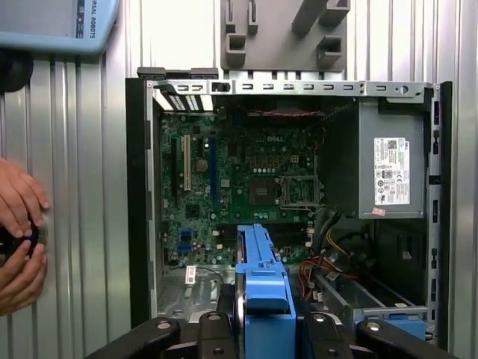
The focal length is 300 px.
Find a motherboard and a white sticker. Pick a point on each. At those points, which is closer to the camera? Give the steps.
Motherboard: at (236, 170), depth ≈ 47.4 cm
White sticker: at (392, 151), depth ≈ 33.9 cm
Compare the depths: 33.9 < 47.4
Closer: white sticker
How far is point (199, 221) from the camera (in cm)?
47.4
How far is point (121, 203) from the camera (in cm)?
48.1
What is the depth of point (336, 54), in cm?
44.5
